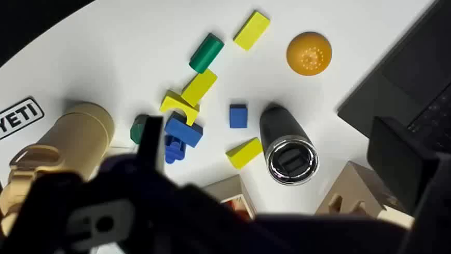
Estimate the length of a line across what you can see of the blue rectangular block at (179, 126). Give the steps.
Actual size ≈ 6.2 cm
Edges: (168, 120), (200, 138)
Size in the image = √((200 − 168)² + (138 − 120)²) = 37 px
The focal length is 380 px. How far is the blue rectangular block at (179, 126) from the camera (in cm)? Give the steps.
Distance from the camera = focal length × actual size ÷ size in the image = 380 × 6.2 ÷ 37 = 63.7 cm
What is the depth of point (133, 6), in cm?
60.0
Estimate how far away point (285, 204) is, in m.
0.706
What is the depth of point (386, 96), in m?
0.621
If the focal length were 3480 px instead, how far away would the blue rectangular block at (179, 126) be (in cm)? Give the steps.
Distance from the camera = focal length × actual size ÷ size in the image = 3480 × 6.2 ÷ 37 = 583.1 cm
